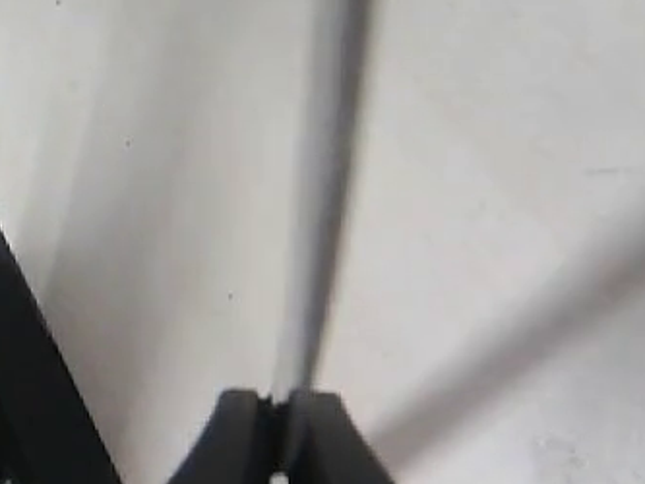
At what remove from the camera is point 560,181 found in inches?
5.69

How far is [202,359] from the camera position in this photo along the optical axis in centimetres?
25.0

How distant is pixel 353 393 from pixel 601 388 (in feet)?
0.21

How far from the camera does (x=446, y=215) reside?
165 mm

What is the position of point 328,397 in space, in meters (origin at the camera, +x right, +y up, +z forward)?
(0.001, -0.019, 0.115)

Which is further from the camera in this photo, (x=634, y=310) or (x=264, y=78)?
(x=264, y=78)

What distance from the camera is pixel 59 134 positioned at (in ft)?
0.99

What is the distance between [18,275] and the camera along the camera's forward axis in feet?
1.16

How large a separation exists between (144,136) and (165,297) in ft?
0.15

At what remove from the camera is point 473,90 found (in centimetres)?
15.4

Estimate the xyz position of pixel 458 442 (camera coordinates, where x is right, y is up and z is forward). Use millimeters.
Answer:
(24, -36, 175)

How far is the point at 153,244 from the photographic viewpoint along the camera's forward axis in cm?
26.1

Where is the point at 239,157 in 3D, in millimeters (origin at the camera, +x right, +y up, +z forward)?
(-19, 19, 215)

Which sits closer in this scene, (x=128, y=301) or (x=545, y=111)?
(x=545, y=111)

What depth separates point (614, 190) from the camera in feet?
0.45

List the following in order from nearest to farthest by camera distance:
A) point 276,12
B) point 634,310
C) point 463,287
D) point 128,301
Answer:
point 634,310
point 463,287
point 276,12
point 128,301

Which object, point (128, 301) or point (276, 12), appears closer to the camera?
point (276, 12)

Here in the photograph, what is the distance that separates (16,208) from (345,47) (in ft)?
0.69

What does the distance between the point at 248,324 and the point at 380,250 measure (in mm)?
57

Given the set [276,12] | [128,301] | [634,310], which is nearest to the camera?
[634,310]

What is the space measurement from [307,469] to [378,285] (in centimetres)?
9.0

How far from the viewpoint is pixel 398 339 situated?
18.2 centimetres
